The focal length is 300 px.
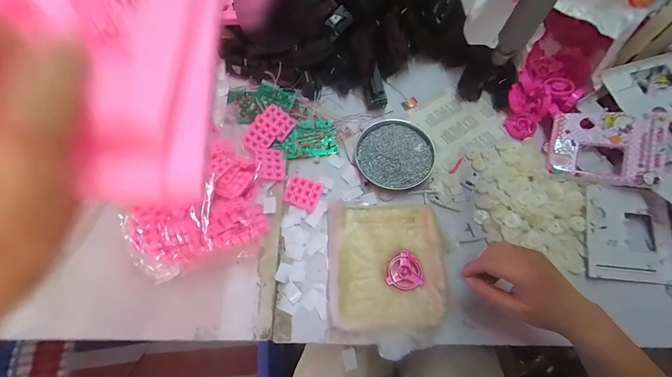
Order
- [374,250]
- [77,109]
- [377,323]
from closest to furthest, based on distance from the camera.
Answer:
[77,109] → [377,323] → [374,250]

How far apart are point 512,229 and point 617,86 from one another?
0.339m

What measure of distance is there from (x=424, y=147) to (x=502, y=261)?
24.9 centimetres

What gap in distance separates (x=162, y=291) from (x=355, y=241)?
11.94 inches

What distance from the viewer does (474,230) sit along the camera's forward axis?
1.584ft

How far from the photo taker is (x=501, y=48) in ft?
1.264

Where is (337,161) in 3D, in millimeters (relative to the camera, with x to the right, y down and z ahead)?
(3, -49, 545)

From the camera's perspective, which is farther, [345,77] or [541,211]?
[345,77]

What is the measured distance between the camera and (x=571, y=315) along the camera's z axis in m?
0.315

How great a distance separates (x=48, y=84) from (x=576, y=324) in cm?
45.0

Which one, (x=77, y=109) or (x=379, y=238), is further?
(x=379, y=238)

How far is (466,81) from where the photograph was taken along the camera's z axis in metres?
0.577

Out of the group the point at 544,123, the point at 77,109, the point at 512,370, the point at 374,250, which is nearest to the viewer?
the point at 77,109

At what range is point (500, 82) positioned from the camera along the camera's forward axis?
0.564 meters

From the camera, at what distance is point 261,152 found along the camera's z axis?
0.521 m

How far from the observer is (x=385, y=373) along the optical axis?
487 mm

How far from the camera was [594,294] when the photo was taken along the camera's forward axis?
0.443m

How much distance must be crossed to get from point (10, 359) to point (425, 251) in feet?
3.996

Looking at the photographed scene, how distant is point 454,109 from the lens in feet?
1.901

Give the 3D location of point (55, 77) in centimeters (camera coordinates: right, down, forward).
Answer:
(-9.8, -3.9, 10.4)

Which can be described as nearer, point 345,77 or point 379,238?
point 379,238

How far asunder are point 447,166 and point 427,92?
0.175m

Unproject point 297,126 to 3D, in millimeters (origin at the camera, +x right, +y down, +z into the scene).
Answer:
(-72, -115, 560)
